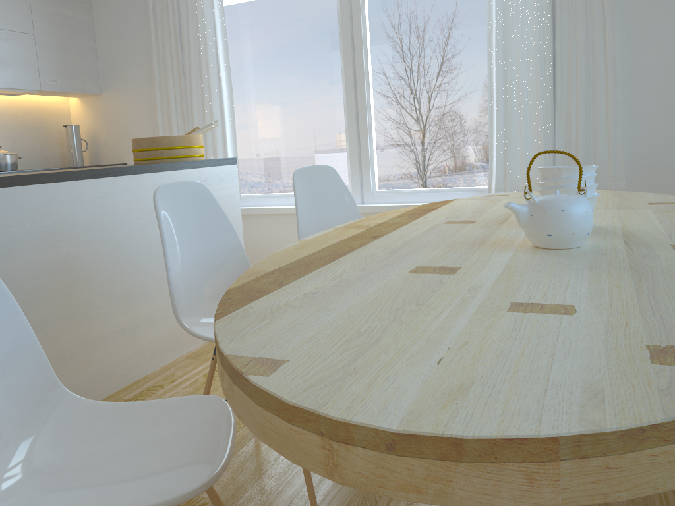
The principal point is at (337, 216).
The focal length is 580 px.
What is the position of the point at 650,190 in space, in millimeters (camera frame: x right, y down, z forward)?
(1836, -153, 3425)

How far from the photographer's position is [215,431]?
108 cm

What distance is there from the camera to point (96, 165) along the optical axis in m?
5.15

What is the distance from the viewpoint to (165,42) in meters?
4.58

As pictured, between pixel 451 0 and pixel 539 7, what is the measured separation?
2.01ft

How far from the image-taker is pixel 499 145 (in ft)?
12.0

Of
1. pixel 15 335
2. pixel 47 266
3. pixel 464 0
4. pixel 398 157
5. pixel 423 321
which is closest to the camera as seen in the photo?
pixel 423 321

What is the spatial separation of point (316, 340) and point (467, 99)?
3.36 metres

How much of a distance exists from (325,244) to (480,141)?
262 cm

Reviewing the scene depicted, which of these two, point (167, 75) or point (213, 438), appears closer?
point (213, 438)

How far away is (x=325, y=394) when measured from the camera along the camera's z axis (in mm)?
598

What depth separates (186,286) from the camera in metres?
1.73

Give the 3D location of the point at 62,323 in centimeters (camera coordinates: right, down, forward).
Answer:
(-106, 41, 225)

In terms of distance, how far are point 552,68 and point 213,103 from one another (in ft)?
7.98

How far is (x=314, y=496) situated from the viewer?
1.56 meters

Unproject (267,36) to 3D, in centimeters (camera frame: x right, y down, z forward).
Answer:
(-52, -136, 440)

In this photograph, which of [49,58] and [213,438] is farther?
[49,58]

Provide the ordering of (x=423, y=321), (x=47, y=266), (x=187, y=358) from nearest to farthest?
1. (x=423, y=321)
2. (x=47, y=266)
3. (x=187, y=358)

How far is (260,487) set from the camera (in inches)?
67.4

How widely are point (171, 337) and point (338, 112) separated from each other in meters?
2.13

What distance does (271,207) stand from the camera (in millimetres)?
4425

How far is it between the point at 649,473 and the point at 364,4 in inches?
155

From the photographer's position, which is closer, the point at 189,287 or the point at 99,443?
the point at 99,443
